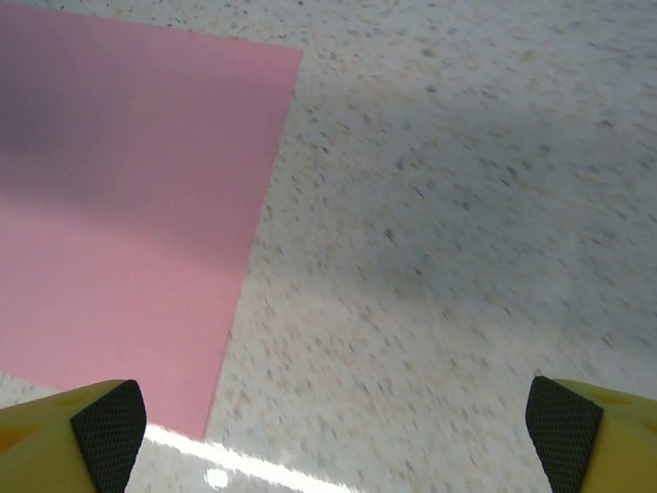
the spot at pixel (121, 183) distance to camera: 8 inches
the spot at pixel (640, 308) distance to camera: 6 inches
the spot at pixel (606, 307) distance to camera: 6 inches
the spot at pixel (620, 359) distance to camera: 6 inches
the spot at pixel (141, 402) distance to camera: 4 inches
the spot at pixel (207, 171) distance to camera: 8 inches
